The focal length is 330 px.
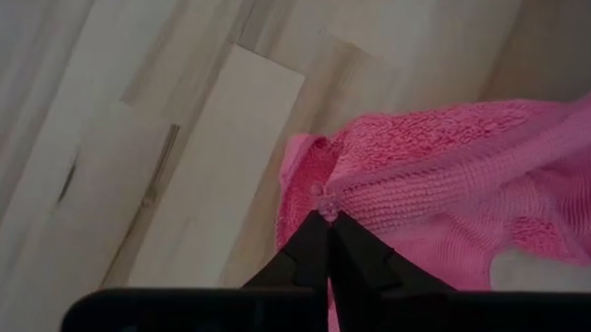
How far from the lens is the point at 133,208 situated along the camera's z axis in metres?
0.166

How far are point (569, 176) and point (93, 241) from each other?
233 mm

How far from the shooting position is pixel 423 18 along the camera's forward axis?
0.173 m

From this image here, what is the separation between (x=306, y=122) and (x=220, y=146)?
0.046 metres

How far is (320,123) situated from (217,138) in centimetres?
5.3

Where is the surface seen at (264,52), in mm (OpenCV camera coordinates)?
(-16, -58, 168)

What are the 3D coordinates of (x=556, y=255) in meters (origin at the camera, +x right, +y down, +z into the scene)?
(0.131, 0.045, 0.158)

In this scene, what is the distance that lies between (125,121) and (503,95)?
202 mm

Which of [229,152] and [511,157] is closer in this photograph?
[511,157]

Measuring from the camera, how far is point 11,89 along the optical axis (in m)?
0.160

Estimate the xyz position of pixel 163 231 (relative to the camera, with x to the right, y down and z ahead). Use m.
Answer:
(-0.068, 0.034, 0.167)

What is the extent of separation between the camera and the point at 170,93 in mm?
165

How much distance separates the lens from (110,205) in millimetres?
165

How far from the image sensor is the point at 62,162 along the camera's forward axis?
0.533 feet

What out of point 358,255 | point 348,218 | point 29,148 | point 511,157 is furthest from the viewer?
point 29,148

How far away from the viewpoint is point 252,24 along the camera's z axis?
0.167 m

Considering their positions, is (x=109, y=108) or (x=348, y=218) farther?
(x=109, y=108)

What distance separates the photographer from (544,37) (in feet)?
0.585

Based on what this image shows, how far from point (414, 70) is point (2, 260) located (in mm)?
232

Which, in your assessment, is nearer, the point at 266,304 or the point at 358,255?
the point at 266,304

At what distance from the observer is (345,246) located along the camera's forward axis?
79 mm

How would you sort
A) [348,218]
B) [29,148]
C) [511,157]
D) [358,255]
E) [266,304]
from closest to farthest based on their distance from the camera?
[266,304] → [358,255] → [348,218] → [511,157] → [29,148]

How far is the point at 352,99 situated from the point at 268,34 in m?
0.054
